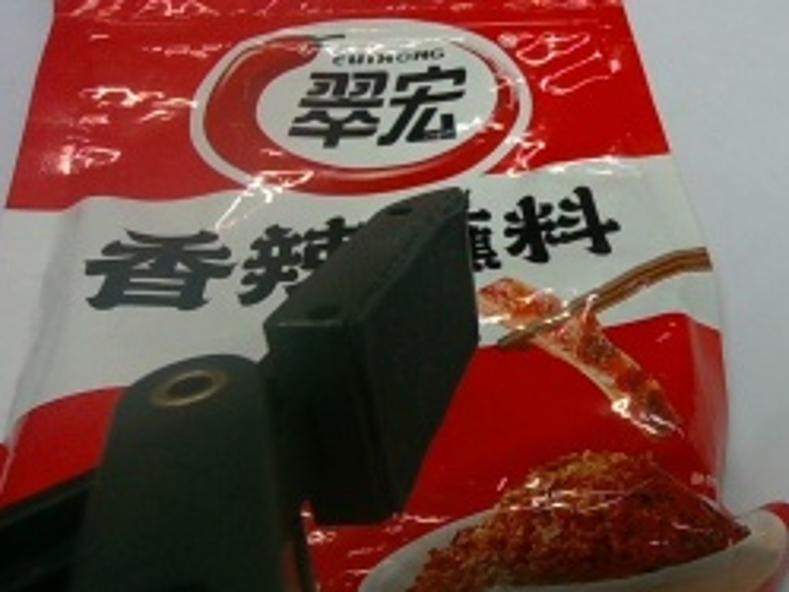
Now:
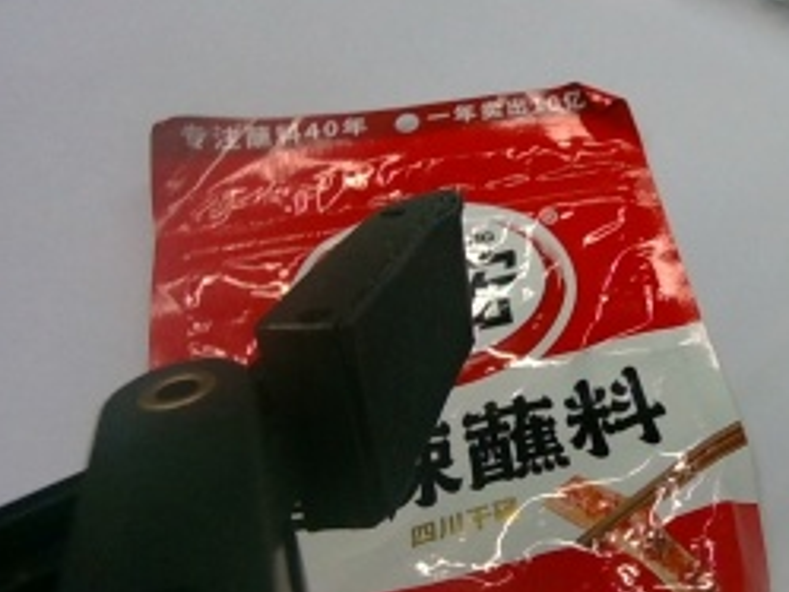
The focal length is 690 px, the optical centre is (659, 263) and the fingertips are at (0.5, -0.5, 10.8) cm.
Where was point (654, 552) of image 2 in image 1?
[590, 355]
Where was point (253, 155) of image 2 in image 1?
out of view
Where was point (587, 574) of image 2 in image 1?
[510, 372]
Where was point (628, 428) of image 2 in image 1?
[575, 241]
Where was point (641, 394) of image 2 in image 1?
[594, 211]
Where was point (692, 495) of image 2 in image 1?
[641, 304]
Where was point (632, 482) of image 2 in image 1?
[571, 288]
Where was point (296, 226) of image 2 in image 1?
[227, 24]
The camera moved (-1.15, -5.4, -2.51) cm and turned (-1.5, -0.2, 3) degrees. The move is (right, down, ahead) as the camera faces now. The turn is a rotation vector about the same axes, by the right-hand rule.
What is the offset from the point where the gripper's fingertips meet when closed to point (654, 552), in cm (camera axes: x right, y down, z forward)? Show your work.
Match in image 1: (590, 355)
Lens distortion: small
Corrected for the turn = (590, 355) rotated by (1.5, 0.2, -3) degrees = (597, 340)
Disparity in y = 340 - 552 = -212 px
Pixels from centre = 340 - 263 = 77 px
Depth = (focal length * move down - pixels from centre * move ahead) / disparity = (690 * (-5.4) - 77 * (-2.51)) / (-212) = (-3726 - (-193.27)) / (-212) = -3532.73 / (-212) = 16.7 cm
Right of the camera = (x - centre x) * depth / focal length = (654 - 659) * 16.7 / 690 = -0.1 cm
Down from the camera = (y - centre y) * depth / focal length = (552 - 263) * 16.7 / 690 = 7.0 cm
From the fingertips = (right, down, depth) - fingertips = (-0.1, 7.0, 16.7) - (0.5, -0.5, 10.8) = (-0.6, 7.5, 5.9) cm
Between the fingers? no
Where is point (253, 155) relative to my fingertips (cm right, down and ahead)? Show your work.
Match in image 1: out of view, so can't triangulate
Estimated depth ~ 22.1 cm
Right of the camera = (x - centre x) * depth / focal length = (253 - 659) * 22.1 / 690 = -13.0 cm
Down from the camera = (y - centre y) * depth / focal length = (155 - 263) * 22.1 / 690 = -3.5 cm
From the fingertips = (right, down, depth) - fingertips = (-13.0, -3.5, 22.1) - (0.5, -0.5, 10.8) = (-13.5, -3.0, 11.3) cm
Between the fingers? no
